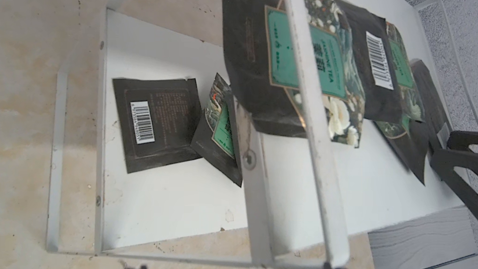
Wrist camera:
1. Width of the barcoded bag @ (159,107) please. Report lengths in meters. Reply in plain English.
Measured across, the barcoded bag @ (159,107) comes to 0.081 m.
2. The barcoded bag @ (159,107) — depth (meters)? Reply in plain English.
The camera sees the barcoded bag @ (159,107) at a depth of 0.295 m.
